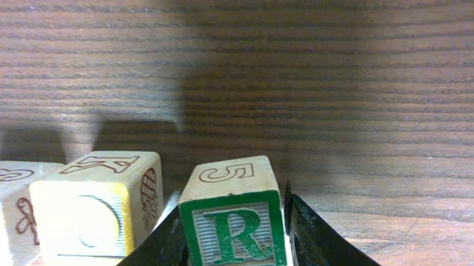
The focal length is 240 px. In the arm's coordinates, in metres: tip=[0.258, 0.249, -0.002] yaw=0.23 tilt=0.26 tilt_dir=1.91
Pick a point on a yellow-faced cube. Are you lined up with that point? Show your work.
Yellow-faced cube: at (98, 199)
Going straight down, the gripper lands at: (234, 220)
Offset right in the picture ~ -0.040 m
Offset up in the picture ~ 0.019 m
Picture right, in the arm's axes = (cos(yaw), sin(yaw)) = (cos(0.23), sin(0.23)) = (0.974, 0.228)
Picture up, in the arm's axes = (-sin(yaw), cos(yaw)) = (-0.228, 0.974)
Move = offset right * picture right + offset up * picture up = -0.040 * (0.974, 0.228) + 0.019 * (-0.228, 0.974) = (-0.043, 0.009) m
Goal = tip + move = (0.258, 0.249) + (-0.043, 0.009) = (0.215, 0.258) m
Length of the move = sqrt((-0.043)**2 + 0.009**2) = 0.044 m
Lined up (within 0.02 m)? 0.044 >= 0.02, so no
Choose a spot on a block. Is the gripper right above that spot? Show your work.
Block: at (229, 200)
Going straight down, the gripper lands at: (234, 220)
Offset right in the picture ~ -0.001 m
Offset up in the picture ~ 0.014 m
Picture right, in the arm's axes = (cos(yaw), sin(yaw)) = (cos(0.23), sin(0.23)) = (0.974, 0.228)
Picture up, in the arm's axes = (-sin(yaw), cos(yaw)) = (-0.228, 0.974)
Move = offset right * picture right + offset up * picture up = -0.001 * (0.974, 0.228) + 0.014 * (-0.228, 0.974) = (-0.004, 0.013) m
Goal = tip + move = (0.258, 0.249) + (-0.004, 0.013) = (0.254, 0.262) m
Length of the move = sqrt((-0.004)**2 + 0.013**2) = 0.014 m
Lined up (within 0.02 m)? 0.014 < 0.02, so yes
